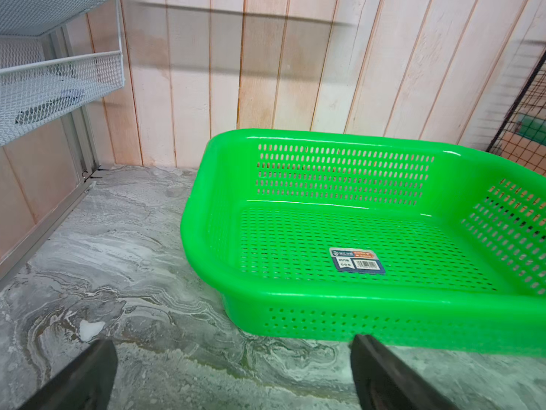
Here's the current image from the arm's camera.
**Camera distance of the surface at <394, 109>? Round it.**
49 cm

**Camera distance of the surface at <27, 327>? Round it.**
18 cm

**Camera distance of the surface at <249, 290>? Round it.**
14 cm

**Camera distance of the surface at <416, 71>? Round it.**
46 cm

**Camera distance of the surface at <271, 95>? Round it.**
44 cm

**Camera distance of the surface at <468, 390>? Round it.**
22 cm

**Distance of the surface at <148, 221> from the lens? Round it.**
31 cm

